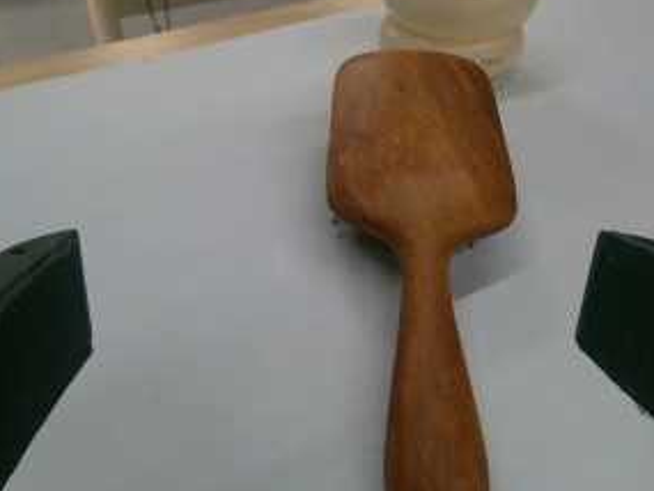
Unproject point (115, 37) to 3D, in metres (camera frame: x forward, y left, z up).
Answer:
(1.466, 0.650, 0.640)

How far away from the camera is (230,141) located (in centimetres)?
30.5

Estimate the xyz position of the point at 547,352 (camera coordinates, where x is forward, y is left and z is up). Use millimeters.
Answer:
(204, -85, -42)

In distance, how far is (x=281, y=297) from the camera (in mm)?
217

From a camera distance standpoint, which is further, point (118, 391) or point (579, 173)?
point (579, 173)

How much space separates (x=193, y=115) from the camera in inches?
12.80

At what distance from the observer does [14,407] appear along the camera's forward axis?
0.066 metres

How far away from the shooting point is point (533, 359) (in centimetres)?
20.1

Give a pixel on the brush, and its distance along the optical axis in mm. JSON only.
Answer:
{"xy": [418, 248], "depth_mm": 199}

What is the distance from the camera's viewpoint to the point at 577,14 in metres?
0.472

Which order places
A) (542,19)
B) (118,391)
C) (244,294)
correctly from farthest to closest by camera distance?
(542,19)
(244,294)
(118,391)

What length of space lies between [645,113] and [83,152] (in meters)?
0.360

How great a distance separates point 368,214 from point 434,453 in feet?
0.316

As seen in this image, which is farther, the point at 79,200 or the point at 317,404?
the point at 79,200

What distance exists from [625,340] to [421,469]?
7.9 cm

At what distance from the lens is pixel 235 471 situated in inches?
6.43

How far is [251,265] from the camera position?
0.230 metres

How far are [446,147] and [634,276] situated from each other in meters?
0.148
